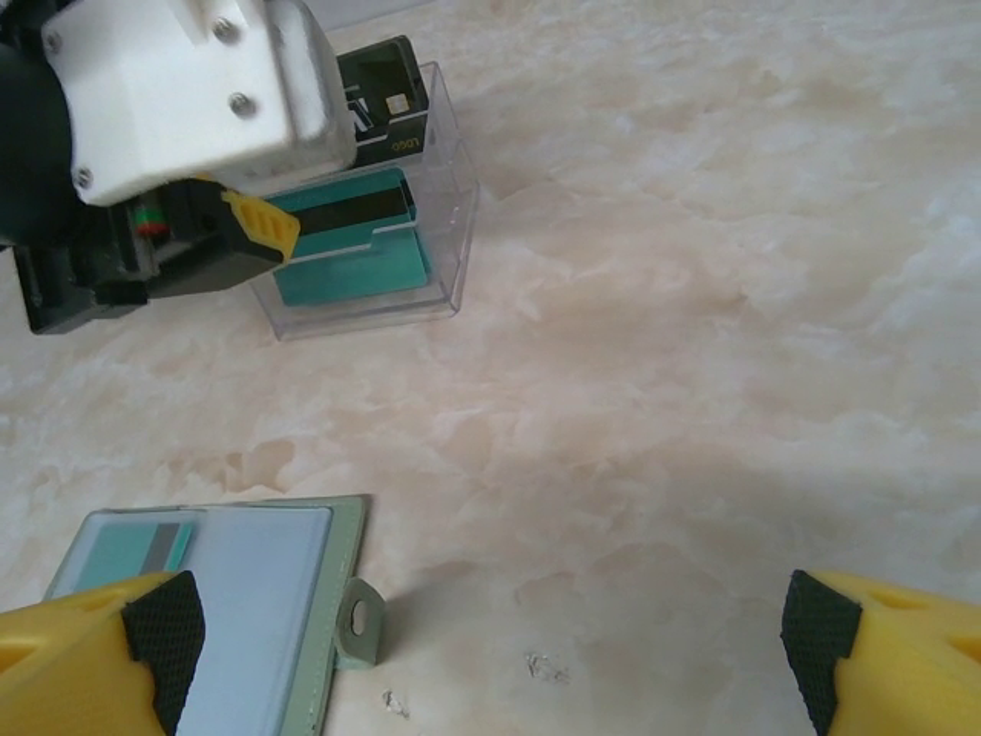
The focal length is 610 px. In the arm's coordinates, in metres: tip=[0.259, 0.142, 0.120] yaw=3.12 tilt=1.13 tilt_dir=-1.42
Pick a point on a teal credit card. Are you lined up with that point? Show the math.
Teal credit card: pixel (140, 554)
Where the gripper would land if lowered vertically: (624, 705)
Gap right in the image: about -0.200 m
Gap up in the image: about 0.068 m
Image right, in the arm's axes = (cos(yaw), sin(yaw)) = (cos(3.12), sin(3.12)) = (-1.000, 0.022)
Image up, in the arm's axes = (-sin(yaw), cos(yaw)) = (-0.022, -1.000)
Move = gap right * image right + gap up * image up = -0.200 * (-1.000, 0.022) + 0.068 * (-0.022, -1.000) = (0.199, -0.072) m
Goal = tip + move = (0.259, 0.142) + (0.199, -0.072) = (0.458, 0.070) m
Length of the move = sqrt(0.199^2 + (-0.072)^2) = 0.212 m
Lined up (within 0.02 m)? 0.212 >= 0.02, so no
